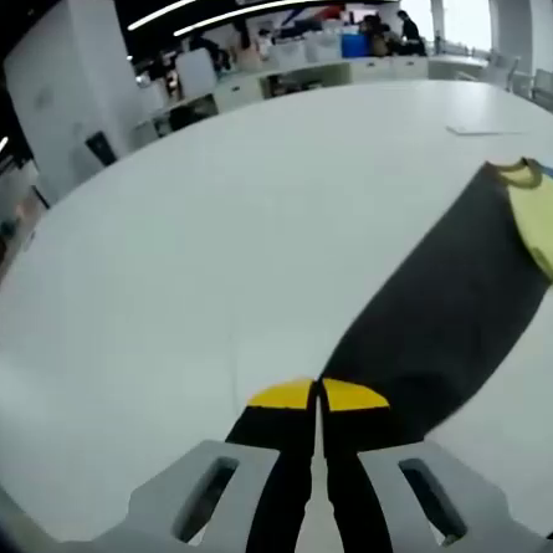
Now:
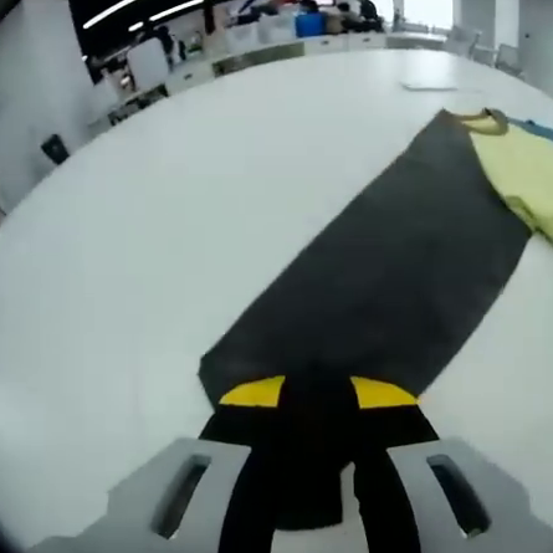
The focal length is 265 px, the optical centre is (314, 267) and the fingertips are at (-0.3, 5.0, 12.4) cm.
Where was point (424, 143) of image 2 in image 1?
[468, 198]
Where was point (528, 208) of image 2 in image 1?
[549, 261]
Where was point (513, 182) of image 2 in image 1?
[540, 235]
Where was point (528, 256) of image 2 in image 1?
[544, 301]
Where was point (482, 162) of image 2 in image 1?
[516, 215]
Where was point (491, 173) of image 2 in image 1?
[522, 226]
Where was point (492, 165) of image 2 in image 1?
[524, 219]
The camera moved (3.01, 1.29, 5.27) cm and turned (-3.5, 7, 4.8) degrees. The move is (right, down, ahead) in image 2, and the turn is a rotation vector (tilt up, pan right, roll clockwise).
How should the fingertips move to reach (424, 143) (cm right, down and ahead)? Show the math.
Same point in image 1: (468, 198)
Lens distortion: too large to triangulate
Depth by eye ≈ 24.7 cm
Right of the camera ≈ 11.9 cm
Down from the camera ≈ -13.4 cm
From the fingertips = (right, down, depth) − fingertips = (11.9, -13.4, 24.7) − (-0.3, 5.0, 12.4) = (12.2, -18.4, 12.3) cm
If I closed now, would that point be between the fingertips? no
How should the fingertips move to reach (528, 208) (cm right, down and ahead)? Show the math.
Same point in image 1: (549, 261)
Lens distortion: too large to triangulate
Depth by eye ≈ 16.2 cm
Right of the camera ≈ 17.8 cm
Down from the camera ≈ -4.9 cm
From the fingertips = (right, down, depth) − fingertips = (17.8, -4.9, 16.2) − (-0.3, 5.0, 12.4) = (18.1, -9.9, 3.8) cm
If I closed now, would that point be between the fingertips? no
